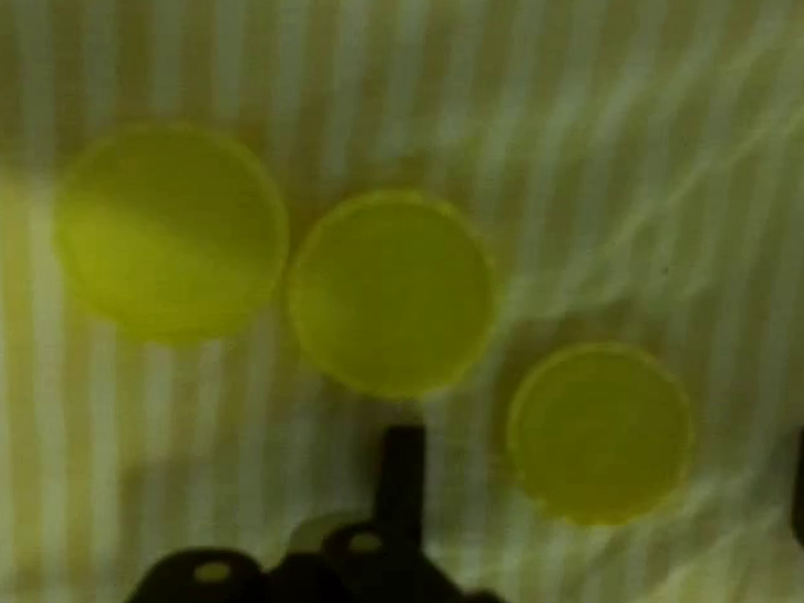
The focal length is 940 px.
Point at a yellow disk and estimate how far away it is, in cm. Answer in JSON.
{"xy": [173, 228], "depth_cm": 13.1}
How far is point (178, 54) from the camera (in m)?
0.125
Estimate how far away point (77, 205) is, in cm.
12.8
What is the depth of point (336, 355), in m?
0.143
